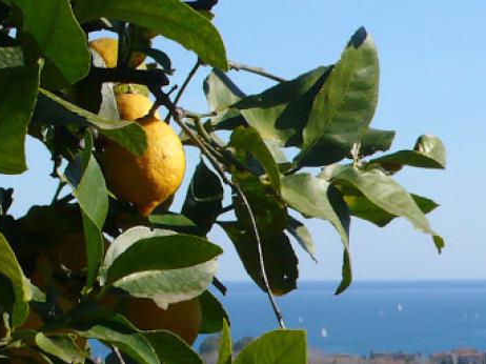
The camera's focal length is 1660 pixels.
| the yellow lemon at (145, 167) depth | 1190mm |
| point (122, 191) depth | 1210mm |
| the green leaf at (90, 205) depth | 1074mm |
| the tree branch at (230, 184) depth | 1188mm |
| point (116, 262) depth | 1107mm |
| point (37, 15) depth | 990mm |
